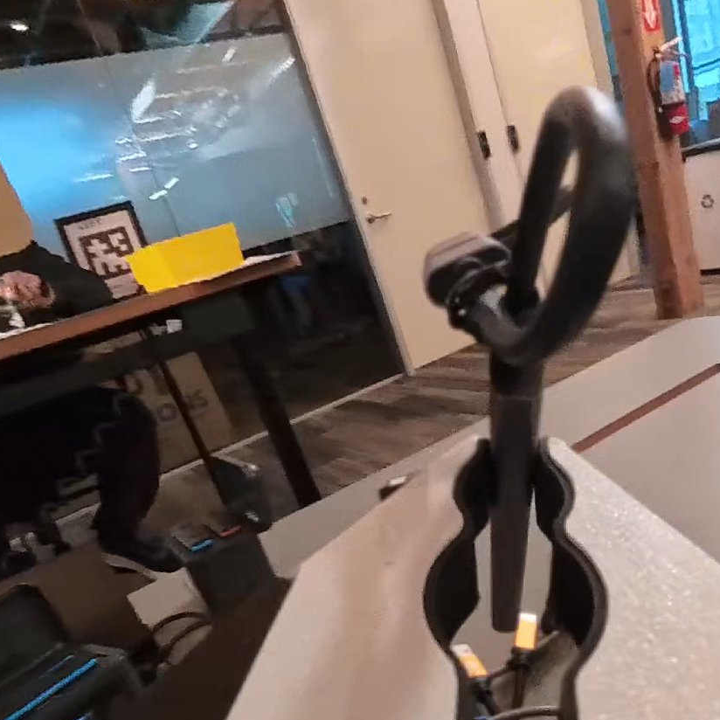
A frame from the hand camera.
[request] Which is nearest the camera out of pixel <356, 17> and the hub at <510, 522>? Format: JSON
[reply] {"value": "hub at <510, 522>"}
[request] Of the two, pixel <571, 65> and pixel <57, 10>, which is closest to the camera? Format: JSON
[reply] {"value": "pixel <57, 10>"}
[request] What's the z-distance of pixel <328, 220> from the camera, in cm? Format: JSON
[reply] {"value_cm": 434}
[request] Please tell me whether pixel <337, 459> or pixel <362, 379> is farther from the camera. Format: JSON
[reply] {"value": "pixel <362, 379>"}
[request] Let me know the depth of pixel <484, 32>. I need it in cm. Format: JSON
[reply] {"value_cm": 469}
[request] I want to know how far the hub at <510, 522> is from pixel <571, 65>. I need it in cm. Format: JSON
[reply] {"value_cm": 541}
